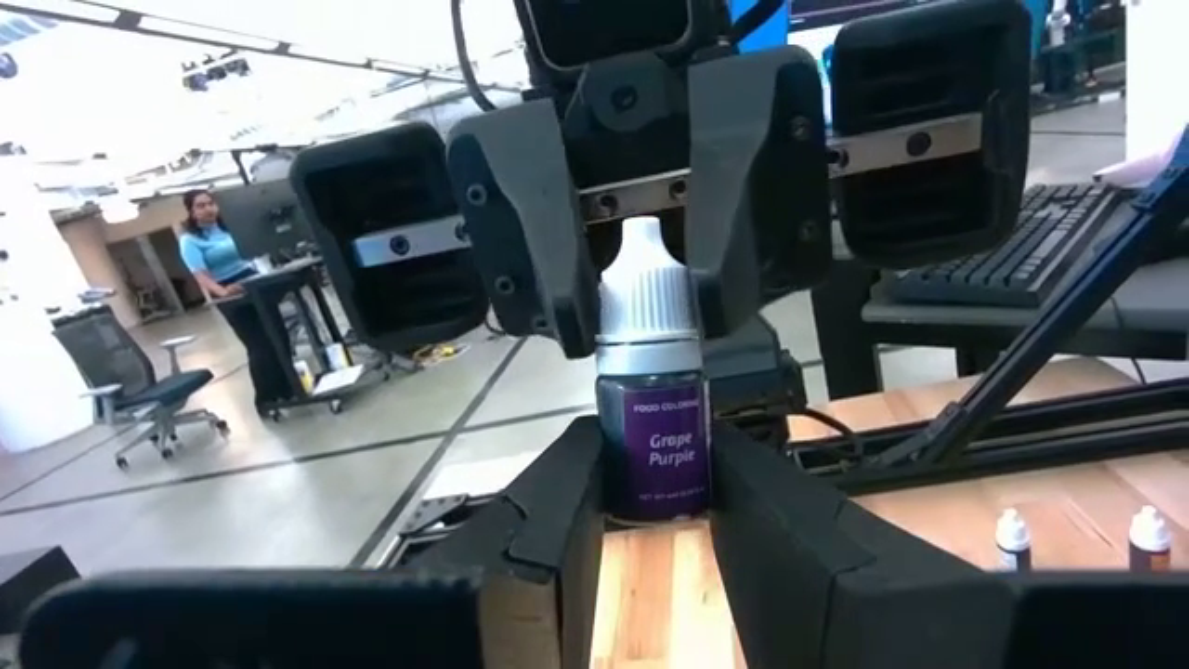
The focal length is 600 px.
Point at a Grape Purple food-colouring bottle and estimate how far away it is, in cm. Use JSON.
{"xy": [651, 387], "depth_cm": 9.1}
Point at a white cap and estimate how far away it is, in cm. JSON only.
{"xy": [1149, 536], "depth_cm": 36.8}
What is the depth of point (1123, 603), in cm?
3.5
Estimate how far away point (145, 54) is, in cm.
466.0
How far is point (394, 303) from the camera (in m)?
0.186
